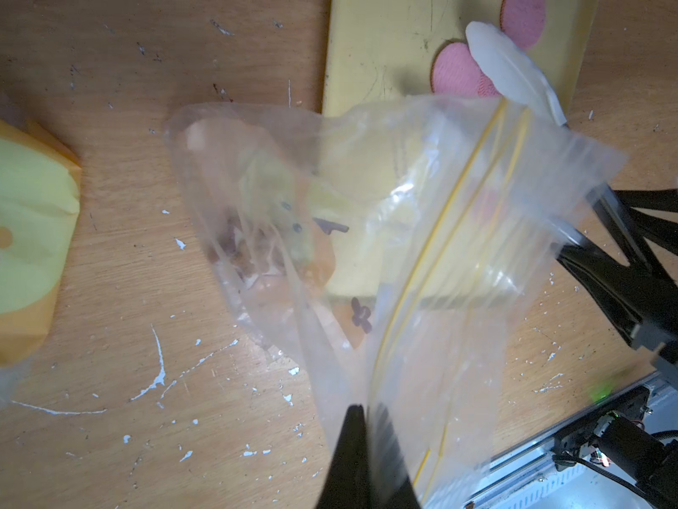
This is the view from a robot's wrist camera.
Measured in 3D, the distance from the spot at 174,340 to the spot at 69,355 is 6 cm.
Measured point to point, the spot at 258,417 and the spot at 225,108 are 23 cm apart.
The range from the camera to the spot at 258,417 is 25 cm.
